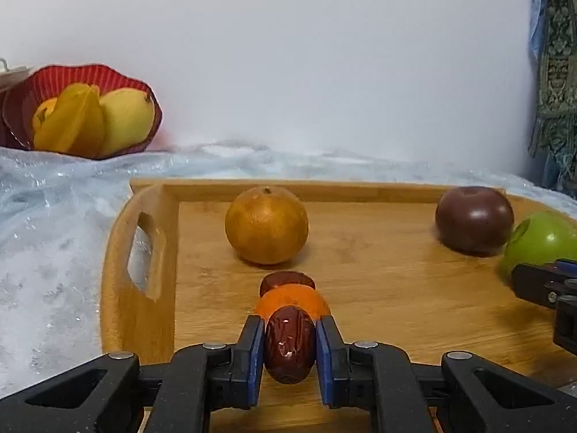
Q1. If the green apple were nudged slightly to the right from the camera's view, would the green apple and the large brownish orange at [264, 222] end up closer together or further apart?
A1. further apart

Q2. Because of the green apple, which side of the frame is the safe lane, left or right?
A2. left

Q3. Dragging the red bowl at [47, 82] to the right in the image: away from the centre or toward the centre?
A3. toward the centre

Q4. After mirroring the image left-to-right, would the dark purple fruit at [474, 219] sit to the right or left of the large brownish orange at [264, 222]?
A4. left

